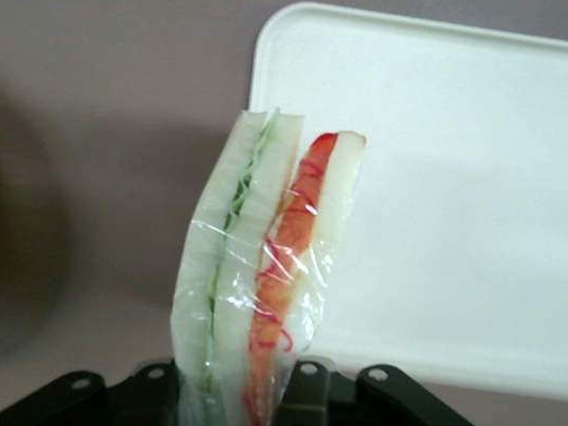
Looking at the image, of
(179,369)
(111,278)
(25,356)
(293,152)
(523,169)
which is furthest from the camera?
(25,356)

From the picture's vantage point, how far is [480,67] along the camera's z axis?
277mm

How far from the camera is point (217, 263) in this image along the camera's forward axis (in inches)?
5.29

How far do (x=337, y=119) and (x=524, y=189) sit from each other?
0.147m

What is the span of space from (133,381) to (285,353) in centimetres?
4.4

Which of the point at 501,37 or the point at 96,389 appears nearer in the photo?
the point at 96,389

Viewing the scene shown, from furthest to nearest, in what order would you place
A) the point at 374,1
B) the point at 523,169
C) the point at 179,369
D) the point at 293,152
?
the point at 523,169 > the point at 374,1 > the point at 293,152 > the point at 179,369

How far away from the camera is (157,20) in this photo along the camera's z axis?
0.281 meters

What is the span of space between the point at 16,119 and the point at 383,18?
27.3 cm

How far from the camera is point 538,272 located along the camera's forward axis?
31.7 cm

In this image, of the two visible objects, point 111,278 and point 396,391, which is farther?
point 111,278

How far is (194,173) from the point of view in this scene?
31.1cm

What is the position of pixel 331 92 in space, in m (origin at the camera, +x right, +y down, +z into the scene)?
(0.033, -0.084, 0.286)

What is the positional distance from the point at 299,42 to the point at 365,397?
23.6 centimetres

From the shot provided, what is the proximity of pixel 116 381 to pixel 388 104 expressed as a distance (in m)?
0.325

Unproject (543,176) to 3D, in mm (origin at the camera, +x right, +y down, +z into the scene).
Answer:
(189, -26, 296)

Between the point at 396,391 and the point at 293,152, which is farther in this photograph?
the point at 293,152

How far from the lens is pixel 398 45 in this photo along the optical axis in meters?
0.276

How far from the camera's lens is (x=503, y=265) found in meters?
0.316

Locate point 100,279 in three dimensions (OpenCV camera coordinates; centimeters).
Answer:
(-14.9, 5.4, 34.0)

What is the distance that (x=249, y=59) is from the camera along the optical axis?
0.937ft

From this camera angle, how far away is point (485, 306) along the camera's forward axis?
327 millimetres

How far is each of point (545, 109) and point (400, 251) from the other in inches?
5.58
